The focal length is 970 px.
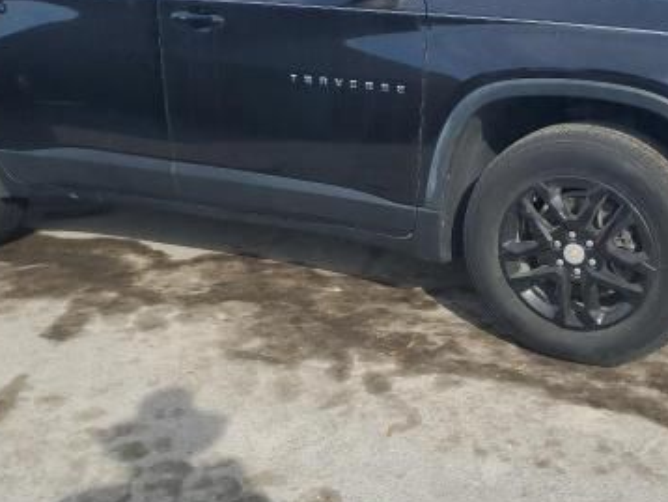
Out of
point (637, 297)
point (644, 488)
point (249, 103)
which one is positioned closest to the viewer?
point (644, 488)

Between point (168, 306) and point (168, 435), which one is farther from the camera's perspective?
point (168, 306)

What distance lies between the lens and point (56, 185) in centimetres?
456

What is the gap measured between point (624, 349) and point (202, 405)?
4.73ft

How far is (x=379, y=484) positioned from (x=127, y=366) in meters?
1.24

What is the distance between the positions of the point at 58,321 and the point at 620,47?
8.26 feet

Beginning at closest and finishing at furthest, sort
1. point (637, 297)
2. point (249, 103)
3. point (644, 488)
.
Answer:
point (644, 488) → point (637, 297) → point (249, 103)

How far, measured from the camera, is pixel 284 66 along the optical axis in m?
3.68

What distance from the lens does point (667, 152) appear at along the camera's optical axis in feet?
10.4

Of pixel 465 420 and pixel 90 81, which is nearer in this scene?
pixel 465 420

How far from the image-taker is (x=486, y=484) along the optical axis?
9.13 feet

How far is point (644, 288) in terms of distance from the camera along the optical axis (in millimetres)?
3196

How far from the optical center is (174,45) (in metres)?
3.93

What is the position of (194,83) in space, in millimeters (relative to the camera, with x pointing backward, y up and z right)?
(-3919, 677, -558)

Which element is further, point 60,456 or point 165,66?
point 165,66

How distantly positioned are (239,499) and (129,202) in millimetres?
1996

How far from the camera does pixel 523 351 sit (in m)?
3.61

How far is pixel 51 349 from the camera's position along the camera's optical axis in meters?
3.86

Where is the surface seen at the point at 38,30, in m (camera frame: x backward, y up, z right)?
(-4.28, 0.96, -1.29)

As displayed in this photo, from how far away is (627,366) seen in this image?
3.45m

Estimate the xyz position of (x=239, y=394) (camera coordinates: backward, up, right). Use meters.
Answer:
(-3.38, -0.49, -0.32)

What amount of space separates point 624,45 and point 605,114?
1.06 ft

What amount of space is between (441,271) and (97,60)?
5.87 ft
